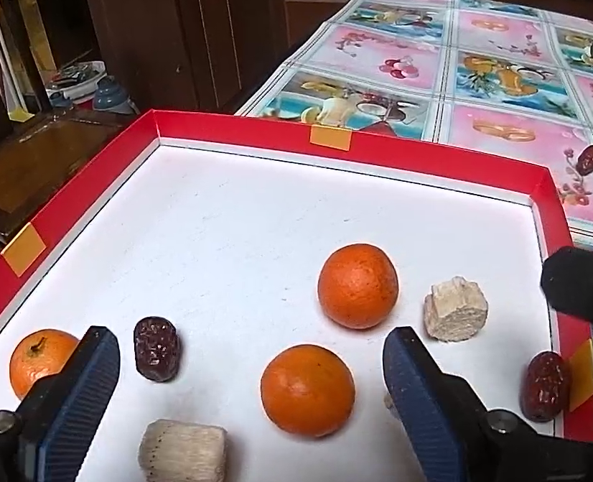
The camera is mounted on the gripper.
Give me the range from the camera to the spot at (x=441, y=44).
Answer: approx. 468 millimetres
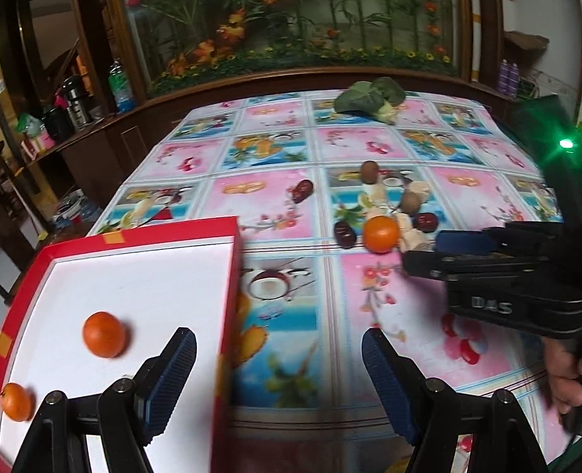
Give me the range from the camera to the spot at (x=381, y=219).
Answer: approx. 216 millimetres
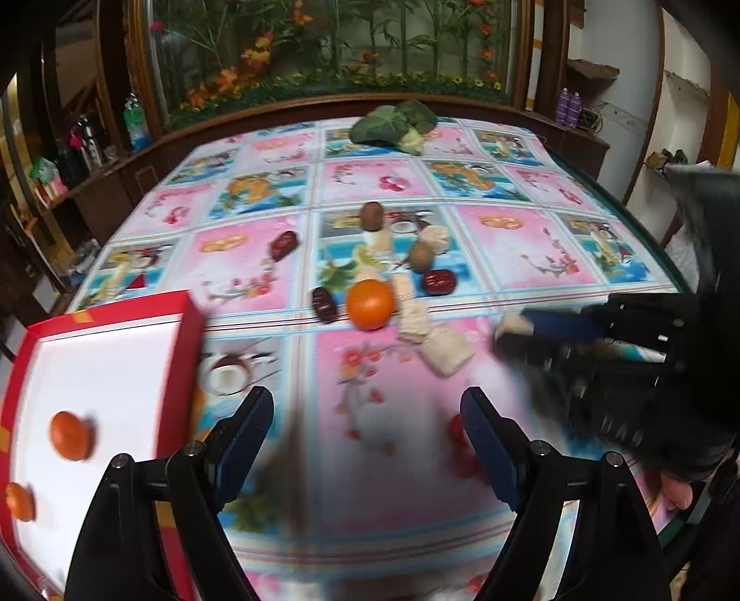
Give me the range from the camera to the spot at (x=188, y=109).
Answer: approx. 884 millimetres
